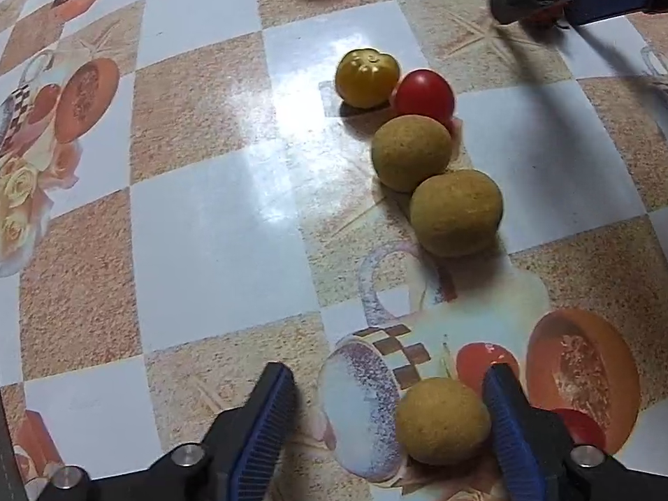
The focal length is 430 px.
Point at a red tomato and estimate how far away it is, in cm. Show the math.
Pixel: (425, 93)
Edge pixels: (395, 88), (454, 101)
Size in the image = √((454 - 395)² + (101 - 88)²) = 60 px
Actual size ≈ 2.1 cm
Depth = focal length × actual size / size in the image = 430 × 2.1 / 60 = 15.1 cm
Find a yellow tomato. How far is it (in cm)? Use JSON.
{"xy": [367, 75], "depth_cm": 14.0}
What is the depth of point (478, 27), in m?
0.173
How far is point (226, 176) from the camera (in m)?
0.147
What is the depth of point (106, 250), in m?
0.138
